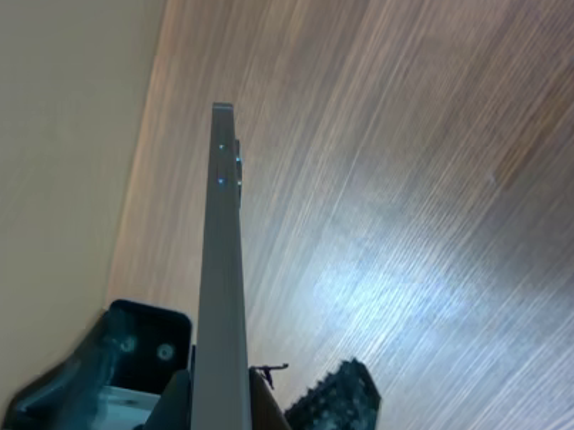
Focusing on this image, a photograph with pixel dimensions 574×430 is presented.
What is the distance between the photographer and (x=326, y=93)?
0.414m

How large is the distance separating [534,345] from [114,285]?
0.558m

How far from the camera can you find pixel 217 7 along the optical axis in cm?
46.3

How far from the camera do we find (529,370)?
1.199ft

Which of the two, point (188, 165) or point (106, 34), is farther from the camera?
point (188, 165)

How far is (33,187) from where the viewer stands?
49.4 centimetres

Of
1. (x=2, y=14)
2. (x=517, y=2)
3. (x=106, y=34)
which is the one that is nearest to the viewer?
(x=517, y=2)

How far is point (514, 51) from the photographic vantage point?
0.329 metres

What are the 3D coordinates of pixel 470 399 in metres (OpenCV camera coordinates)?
(0.146, 0.149, 0.395)

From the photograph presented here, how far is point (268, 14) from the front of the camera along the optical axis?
0.431m

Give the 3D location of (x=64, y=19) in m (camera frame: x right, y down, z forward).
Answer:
(-0.214, -0.190, 0.419)

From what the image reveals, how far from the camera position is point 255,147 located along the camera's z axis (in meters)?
0.473

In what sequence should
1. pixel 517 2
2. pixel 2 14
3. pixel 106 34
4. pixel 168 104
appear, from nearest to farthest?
1. pixel 517 2
2. pixel 2 14
3. pixel 106 34
4. pixel 168 104

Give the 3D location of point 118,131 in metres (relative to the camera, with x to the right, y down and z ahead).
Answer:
(-0.208, -0.103, 0.549)

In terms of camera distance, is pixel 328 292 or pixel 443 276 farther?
pixel 328 292

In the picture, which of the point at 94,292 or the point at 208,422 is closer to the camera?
the point at 208,422

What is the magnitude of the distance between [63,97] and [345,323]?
37.1 centimetres

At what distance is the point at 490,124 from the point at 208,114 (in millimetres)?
279

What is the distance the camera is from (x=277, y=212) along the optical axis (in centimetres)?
47.5

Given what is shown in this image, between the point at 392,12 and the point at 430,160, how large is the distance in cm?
11.7

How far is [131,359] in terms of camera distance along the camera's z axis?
19.9 centimetres

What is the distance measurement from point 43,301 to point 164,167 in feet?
0.881

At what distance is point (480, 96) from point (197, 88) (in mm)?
287
